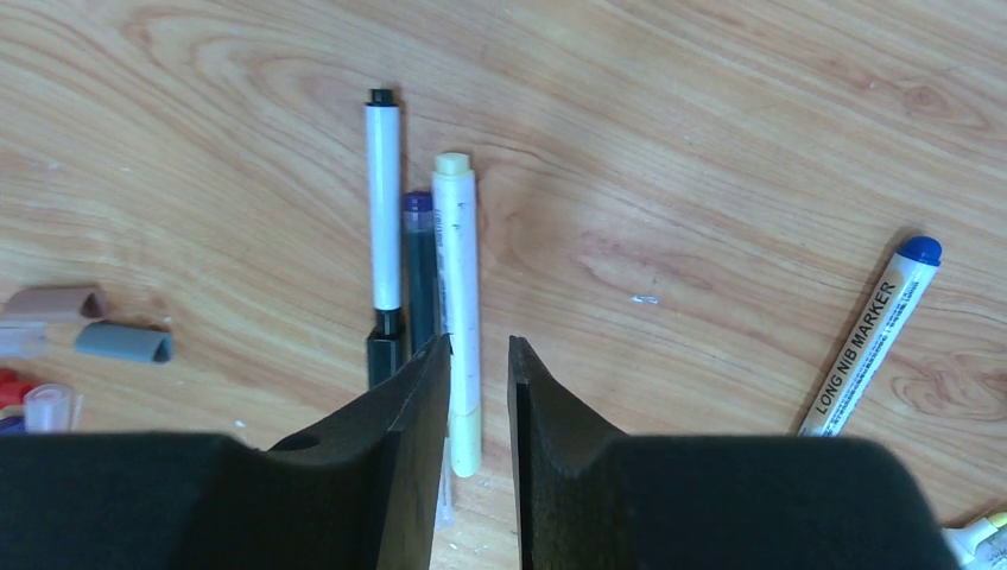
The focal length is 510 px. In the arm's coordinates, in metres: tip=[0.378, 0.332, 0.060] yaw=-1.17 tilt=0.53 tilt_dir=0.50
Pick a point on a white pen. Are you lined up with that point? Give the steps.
White pen: pixel (456, 228)
Going straight down, the gripper lands at: (488, 303)
Offset right in the image: about -0.009 m
Offset up in the image: about 0.030 m
Image right, in the arm's axes = (cos(yaw), sin(yaw)) = (cos(-1.17), sin(-1.17)) = (0.390, -0.921)
Image up, in the arm's axes = (-sin(yaw), cos(yaw)) = (0.921, 0.390)
Move = offset right * image right + offset up * image up = -0.009 * (0.390, -0.921) + 0.030 * (0.921, 0.390) = (0.024, 0.020) m
Goal = tip + move = (0.378, 0.332) + (0.024, 0.020) = (0.402, 0.352) m
Length of the move = sqrt(0.024^2 + 0.020^2) = 0.031 m
Lined up (within 0.02 m)? 0.031 >= 0.02, so no
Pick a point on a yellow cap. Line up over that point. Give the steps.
Yellow cap: pixel (463, 424)
Going straight down, the gripper lands at: (488, 303)
Offset right in the image: about -0.009 m
Offset up in the image: about -0.047 m
Image right, in the arm's axes = (cos(yaw), sin(yaw)) = (cos(-1.17), sin(-1.17)) = (0.390, -0.921)
Image up, in the arm's axes = (-sin(yaw), cos(yaw)) = (0.921, 0.390)
Move = offset right * image right + offset up * image up = -0.009 * (0.390, -0.921) + (-0.047) * (0.921, 0.390) = (-0.047, -0.010) m
Goal = tip + move = (0.378, 0.332) + (-0.047, -0.010) = (0.331, 0.322) m
Length of the move = sqrt((-0.047)^2 + (-0.010)^2) = 0.048 m
Already lined up (within 0.02 m)? 0.048 >= 0.02, so no
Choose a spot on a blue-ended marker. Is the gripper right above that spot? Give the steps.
Blue-ended marker: pixel (913, 264)
Going straight down, the gripper lands at: (488, 303)
Offset right in the image: about 0.135 m
Offset up in the image: about 0.021 m
Image right, in the arm's axes = (cos(yaw), sin(yaw)) = (cos(-1.17), sin(-1.17)) = (0.390, -0.921)
Image up, in the arm's axes = (-sin(yaw), cos(yaw)) = (0.921, 0.390)
Move = offset right * image right + offset up * image up = 0.135 * (0.390, -0.921) + 0.021 * (0.921, 0.390) = (0.072, -0.116) m
Goal = tip + move = (0.378, 0.332) + (0.072, -0.116) = (0.450, 0.216) m
Length of the move = sqrt(0.072^2 + (-0.116)^2) = 0.137 m
Lined up (within 0.02 m)? 0.137 >= 0.02, so no
